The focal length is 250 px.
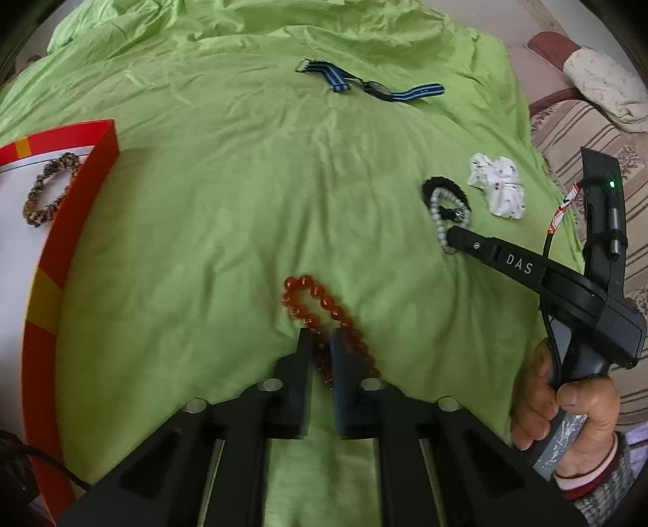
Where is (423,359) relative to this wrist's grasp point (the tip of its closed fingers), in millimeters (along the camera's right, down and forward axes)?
(60, 17, 0)

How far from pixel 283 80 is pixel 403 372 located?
0.289 m

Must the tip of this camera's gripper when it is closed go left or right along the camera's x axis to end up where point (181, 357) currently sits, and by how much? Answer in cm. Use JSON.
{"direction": "left", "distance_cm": 6.2}

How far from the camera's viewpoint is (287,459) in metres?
0.088

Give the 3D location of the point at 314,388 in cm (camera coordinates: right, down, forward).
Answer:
(-0.3, 5.6, 10.9)

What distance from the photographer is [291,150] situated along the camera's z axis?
6.49 inches

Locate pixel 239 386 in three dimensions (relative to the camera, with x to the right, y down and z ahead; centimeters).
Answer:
(-3.6, 5.1, 9.7)

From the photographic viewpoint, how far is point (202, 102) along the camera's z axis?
161 mm

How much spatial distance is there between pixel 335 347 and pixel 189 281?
75mm

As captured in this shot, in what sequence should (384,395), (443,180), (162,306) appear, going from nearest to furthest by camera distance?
(384,395) → (162,306) → (443,180)

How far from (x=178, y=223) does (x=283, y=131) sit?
110mm

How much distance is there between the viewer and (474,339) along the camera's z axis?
151 millimetres

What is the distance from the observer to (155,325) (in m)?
0.094

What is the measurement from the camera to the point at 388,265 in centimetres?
15.3

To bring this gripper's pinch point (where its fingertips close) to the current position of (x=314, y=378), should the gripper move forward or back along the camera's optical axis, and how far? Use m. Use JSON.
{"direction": "back", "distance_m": 0.020}

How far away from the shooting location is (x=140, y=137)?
0.427 ft

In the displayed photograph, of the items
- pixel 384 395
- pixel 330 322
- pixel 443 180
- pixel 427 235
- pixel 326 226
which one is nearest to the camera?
pixel 384 395

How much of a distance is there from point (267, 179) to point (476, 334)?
181 millimetres

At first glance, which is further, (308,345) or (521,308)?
(521,308)

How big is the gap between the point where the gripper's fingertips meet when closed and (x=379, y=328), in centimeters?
3.2

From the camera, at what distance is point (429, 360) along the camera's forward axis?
13.1 cm

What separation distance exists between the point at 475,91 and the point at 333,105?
0.299m

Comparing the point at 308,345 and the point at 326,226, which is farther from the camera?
the point at 326,226

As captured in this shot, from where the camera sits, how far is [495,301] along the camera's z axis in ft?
0.574

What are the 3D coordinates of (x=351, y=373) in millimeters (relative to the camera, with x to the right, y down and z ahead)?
(11, 38, 86)

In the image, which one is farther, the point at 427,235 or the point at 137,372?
the point at 427,235

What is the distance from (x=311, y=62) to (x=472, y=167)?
22.8 centimetres
